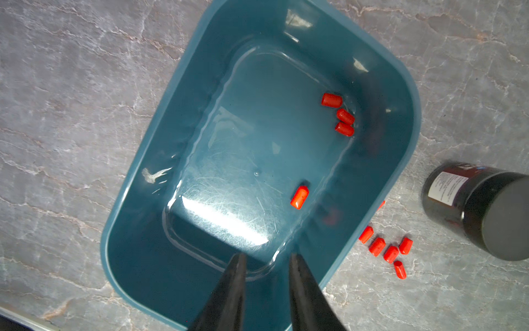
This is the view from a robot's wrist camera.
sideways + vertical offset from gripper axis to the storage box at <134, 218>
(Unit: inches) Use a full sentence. The sideways and vertical offset from the gripper's axis to the storage box at <134, 218> is 4.5 inches left and 0.9 inches down.
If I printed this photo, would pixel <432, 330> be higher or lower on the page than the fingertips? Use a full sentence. Pixel <432, 330> is lower in the photo.
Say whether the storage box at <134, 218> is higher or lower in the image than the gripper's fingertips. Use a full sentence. In the image, the storage box at <134, 218> appears higher than the gripper's fingertips.
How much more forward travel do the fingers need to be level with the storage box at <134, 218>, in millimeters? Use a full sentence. The axial distance from the jaws to the storage box at <134, 218> is 58 millimeters.
